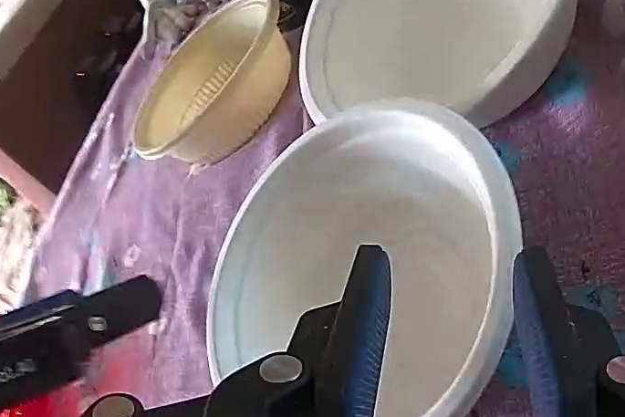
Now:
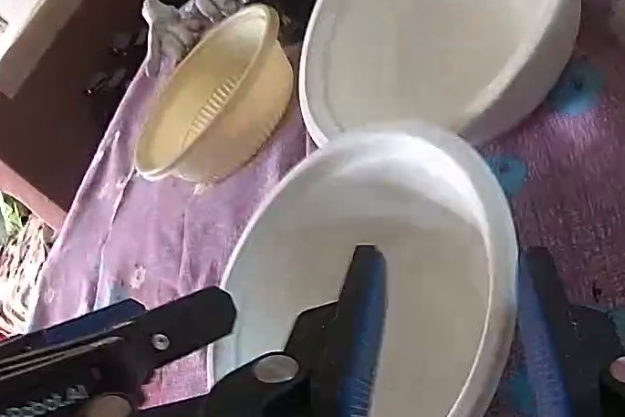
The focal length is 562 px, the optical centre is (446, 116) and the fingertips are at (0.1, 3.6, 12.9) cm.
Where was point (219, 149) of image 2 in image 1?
[217, 130]
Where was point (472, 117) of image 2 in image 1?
[470, 103]
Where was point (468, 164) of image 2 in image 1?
[468, 142]
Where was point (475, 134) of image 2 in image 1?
[473, 118]
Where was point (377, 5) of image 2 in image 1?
out of view
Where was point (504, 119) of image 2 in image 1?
[500, 106]
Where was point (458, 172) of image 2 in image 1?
[458, 148]
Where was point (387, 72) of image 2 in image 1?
[386, 58]
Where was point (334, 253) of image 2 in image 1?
[330, 223]
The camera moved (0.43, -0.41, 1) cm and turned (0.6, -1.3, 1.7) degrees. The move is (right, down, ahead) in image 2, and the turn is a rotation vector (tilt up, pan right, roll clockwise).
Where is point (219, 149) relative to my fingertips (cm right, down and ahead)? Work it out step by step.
In image 1: (217, 130)
Lens distortion: too large to triangulate
Depth ≈ 32.4 cm
Right of the camera ≈ -13.9 cm
Down from the camera ≈ 2.0 cm
Offset = (right, down, depth) − fingertips = (-13.9, 2.0, 32.4) − (0.1, 3.6, 12.9) = (-14.0, -1.6, 19.5) cm
Is that point where the fingertips would close? no
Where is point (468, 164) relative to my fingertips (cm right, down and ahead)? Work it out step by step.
In image 1: (468, 142)
Lens distortion: small
With the camera's turn undone = (468, 142) rotated by (-0.6, 1.3, -1.7) degrees = (482, 147)
Parallax in y = 147 − 164 = -17 px
Pixels from centre = 147 − 116 = 31 px
Depth = (focal length × move down − pixels from centre × move ahead) / parallax = (562 × (-0.41) − 31 × 1) / (-17) = (-230.42 − 31) / (-17) = -261.42 / (-17) = 15.4 cm
Right of the camera = (x − centre x) × depth / focal length = (468 − 446) × 15.4 / 562 = 0.6 cm
Down from the camera = (y − centre y) × depth / focal length = (164 − 116) × 15.4 / 562 = 1.3 cm
Offset = (right, down, depth) − fingertips = (0.6, 1.3, 15.4) − (0.1, 3.6, 12.9) = (0.5, -2.3, 2.5) cm
Is that point where the fingertips would close? no
